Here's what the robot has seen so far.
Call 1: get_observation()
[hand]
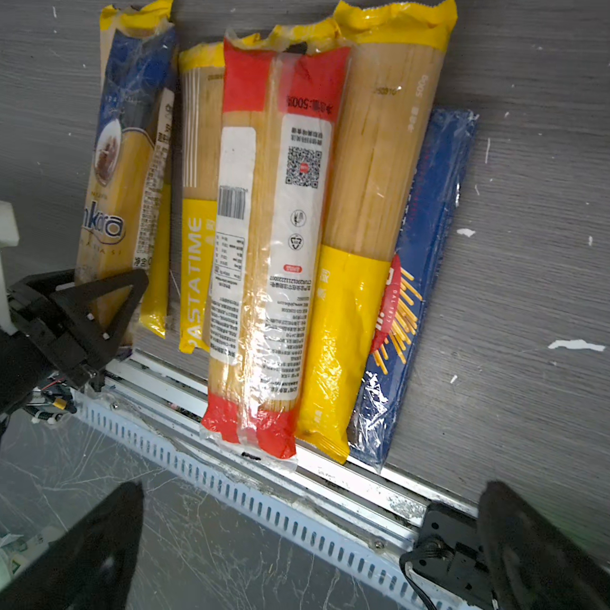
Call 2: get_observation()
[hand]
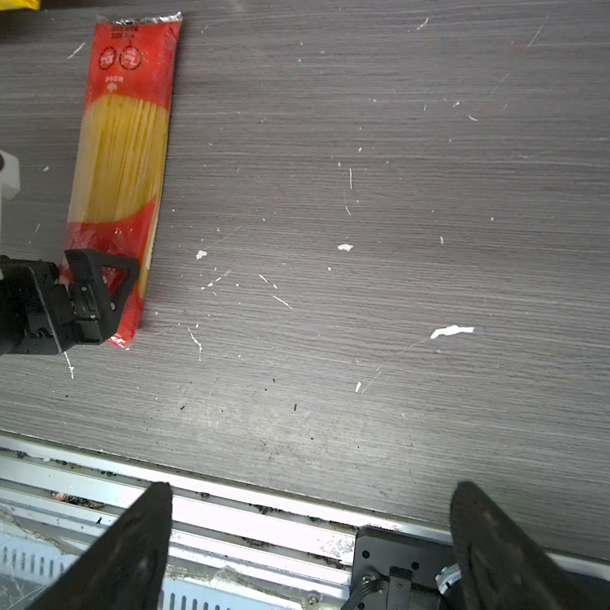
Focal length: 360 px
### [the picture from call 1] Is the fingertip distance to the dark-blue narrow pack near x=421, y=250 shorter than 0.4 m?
Yes

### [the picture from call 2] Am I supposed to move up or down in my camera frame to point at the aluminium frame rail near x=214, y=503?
Down

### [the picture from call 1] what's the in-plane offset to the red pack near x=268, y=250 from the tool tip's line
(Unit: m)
0.039 m to the left, then 0.002 m up

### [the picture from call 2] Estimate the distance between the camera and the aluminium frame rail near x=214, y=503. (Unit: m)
0.334 m

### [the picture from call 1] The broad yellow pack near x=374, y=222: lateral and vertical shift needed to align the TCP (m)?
0.035 m to the right, then 0.018 m up

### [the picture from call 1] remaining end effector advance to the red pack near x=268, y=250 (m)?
0.174 m

